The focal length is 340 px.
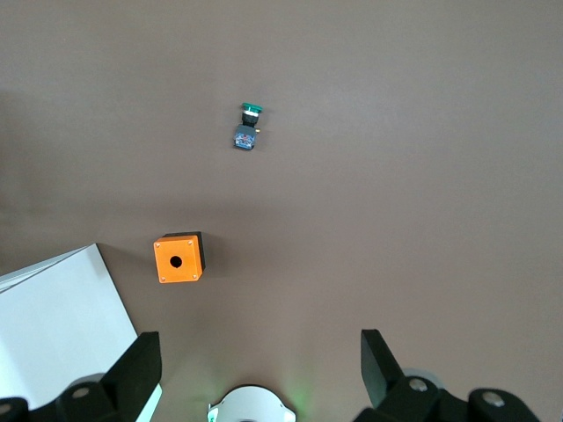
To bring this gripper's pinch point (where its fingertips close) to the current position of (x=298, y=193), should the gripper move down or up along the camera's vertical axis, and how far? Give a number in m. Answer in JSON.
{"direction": "up", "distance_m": 0.095}

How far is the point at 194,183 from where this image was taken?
2.116ft

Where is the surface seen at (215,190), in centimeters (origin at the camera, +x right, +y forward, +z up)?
(-13.0, 64.7, 4.2)

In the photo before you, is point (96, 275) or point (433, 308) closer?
point (96, 275)

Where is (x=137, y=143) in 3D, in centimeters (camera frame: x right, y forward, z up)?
(-27.2, 63.1, 12.8)

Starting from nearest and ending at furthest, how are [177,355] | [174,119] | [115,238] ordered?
[174,119] → [115,238] → [177,355]

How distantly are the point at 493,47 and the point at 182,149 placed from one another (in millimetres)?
585

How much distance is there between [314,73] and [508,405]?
59.5 centimetres

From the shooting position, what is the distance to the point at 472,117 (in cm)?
61.8

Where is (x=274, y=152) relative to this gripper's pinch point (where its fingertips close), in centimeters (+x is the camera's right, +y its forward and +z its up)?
(-0.7, 46.9, 17.1)

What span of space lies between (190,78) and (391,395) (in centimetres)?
61.9

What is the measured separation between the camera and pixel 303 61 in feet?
1.973

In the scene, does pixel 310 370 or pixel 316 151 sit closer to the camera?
pixel 316 151

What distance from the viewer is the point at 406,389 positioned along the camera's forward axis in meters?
0.103

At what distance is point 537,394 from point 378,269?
457 millimetres

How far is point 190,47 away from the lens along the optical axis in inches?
23.54

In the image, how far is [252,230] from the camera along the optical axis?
0.662m

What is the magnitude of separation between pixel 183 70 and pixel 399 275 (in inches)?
22.22

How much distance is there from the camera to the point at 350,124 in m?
0.622

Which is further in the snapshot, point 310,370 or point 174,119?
point 310,370

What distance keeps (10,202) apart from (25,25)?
32.4 centimetres

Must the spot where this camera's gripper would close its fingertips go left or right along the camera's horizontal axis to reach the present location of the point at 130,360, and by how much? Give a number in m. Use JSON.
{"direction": "left", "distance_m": 0.045}

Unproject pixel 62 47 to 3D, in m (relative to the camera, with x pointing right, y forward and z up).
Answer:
(-0.392, 0.600, 0.293)

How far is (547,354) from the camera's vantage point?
709 mm

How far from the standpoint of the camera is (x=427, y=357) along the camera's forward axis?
0.713 metres

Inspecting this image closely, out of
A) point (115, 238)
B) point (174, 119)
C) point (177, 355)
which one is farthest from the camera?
point (177, 355)

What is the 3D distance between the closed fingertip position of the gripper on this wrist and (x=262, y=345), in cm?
58.9
